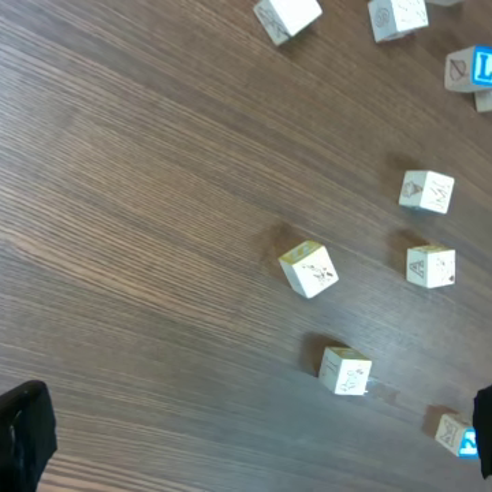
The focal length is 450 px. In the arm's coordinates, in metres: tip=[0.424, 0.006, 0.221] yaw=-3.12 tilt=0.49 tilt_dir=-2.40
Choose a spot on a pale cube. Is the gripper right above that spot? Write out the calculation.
Pale cube: at (427, 189)
Where the gripper would land: (143, 250)
Gap right in the picture: about 0.221 m
Gap up in the picture: about 0.045 m
Picture right, in the arm's axes = (cos(yaw), sin(yaw)) = (cos(-3.12), sin(-3.12)) = (-1.000, -0.022)
Picture up, in the arm's axes = (-sin(yaw), cos(yaw)) = (0.022, -1.000)
Move = gap right * picture right + gap up * picture up = 0.221 * (-1.000, -0.022) + 0.045 * (0.022, -1.000) = (-0.220, -0.050) m
New position = tip + move = (0.424, 0.006) + (-0.220, -0.050) = (0.204, -0.044) m
Length of the move = sqrt((-0.220)^2 + (-0.050)^2) = 0.226 m
Lined up (within 0.02 m)? 0.226 >= 0.02, so no
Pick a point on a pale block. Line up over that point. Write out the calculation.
Pale block: at (472, 74)
Where the gripper would land: (143, 250)
Gap right in the picture: about 0.259 m
Gap up in the picture: about 0.139 m
Picture right, in the arm's axes = (cos(yaw), sin(yaw)) = (cos(-3.12), sin(-3.12)) = (-1.000, -0.022)
Picture up, in the arm's axes = (-sin(yaw), cos(yaw)) = (0.022, -1.000)
Move = gap right * picture right + gap up * picture up = 0.259 * (-1.000, -0.022) + 0.139 * (0.022, -1.000) = (-0.256, -0.145) m
New position = tip + move = (0.424, 0.006) + (-0.256, -0.145) = (0.168, -0.139) m
Length of the move = sqrt((-0.256)^2 + (-0.145)^2) = 0.294 m
Lined up before the move (within 0.02 m)? 0.294 >= 0.02, so no
